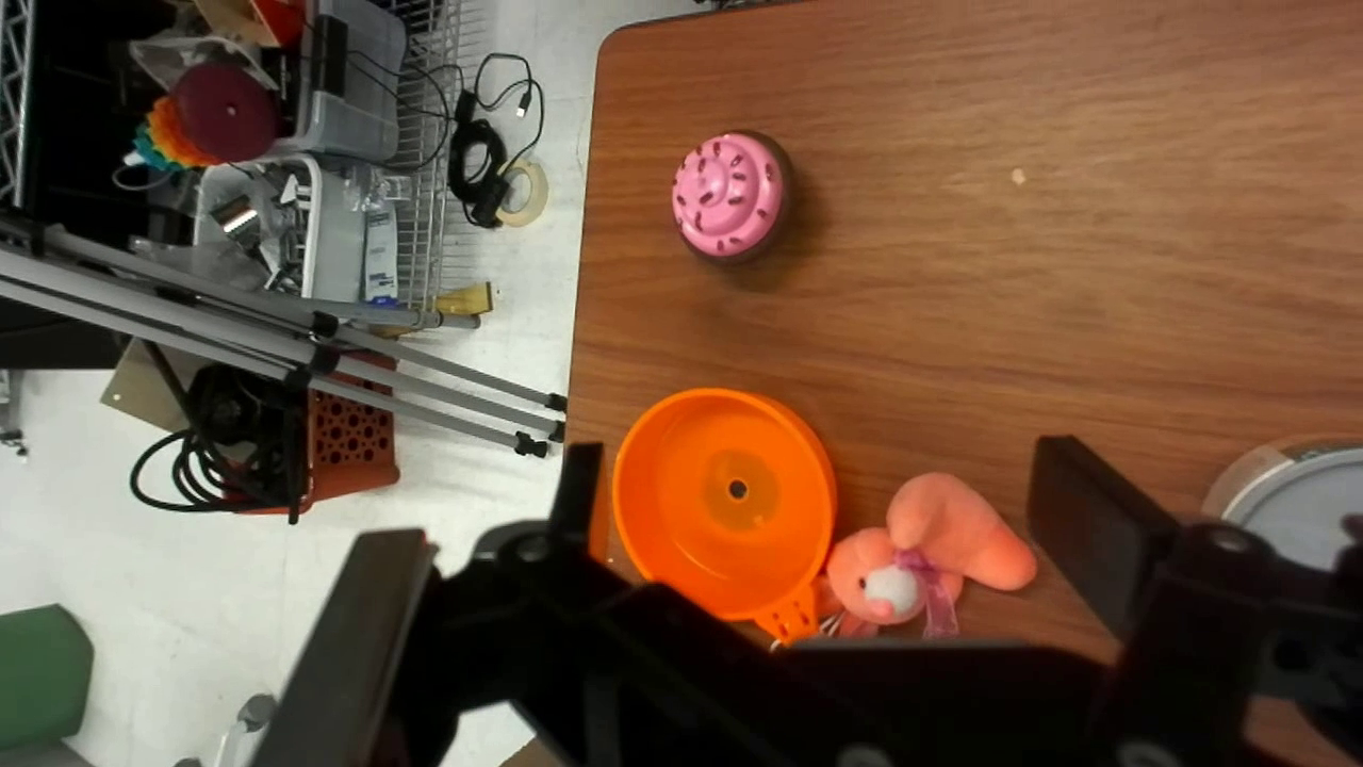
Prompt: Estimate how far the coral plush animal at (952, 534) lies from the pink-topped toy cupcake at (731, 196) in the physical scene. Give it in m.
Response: Looks like 0.137 meters.

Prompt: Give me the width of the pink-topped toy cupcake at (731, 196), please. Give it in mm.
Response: Maybe 42 millimeters.

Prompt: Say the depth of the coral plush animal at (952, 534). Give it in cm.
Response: Approximately 25.7 centimeters.

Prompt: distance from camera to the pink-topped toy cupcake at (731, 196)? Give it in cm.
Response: Approximately 27.4 centimeters.

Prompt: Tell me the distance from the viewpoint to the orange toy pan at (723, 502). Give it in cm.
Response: Depth: 31.5 centimeters.

